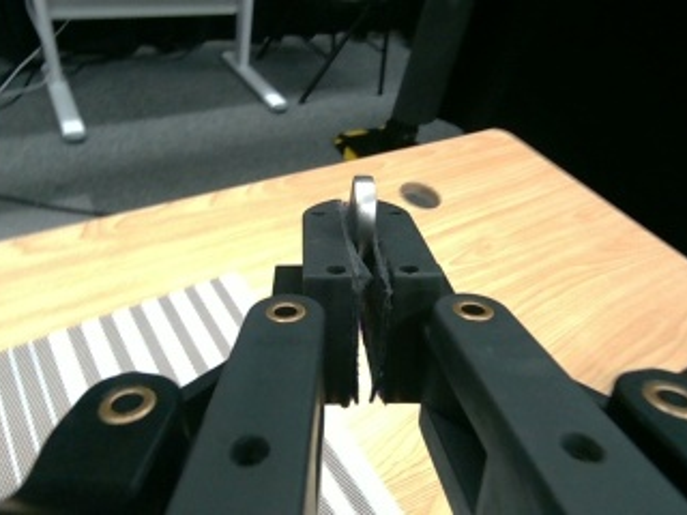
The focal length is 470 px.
the surface at column 151, row 33 or the surface at column 366, row 447 farther away: The surface at column 151, row 33
estimated depth of the surface at column 462, row 443: 3 in
the surface at column 237, row 307 distance from lens: 15 in
depth separation the surface at column 479, row 172 to the surface at column 26, row 198: 28 in
depth to the surface at column 385, row 112: 85 in
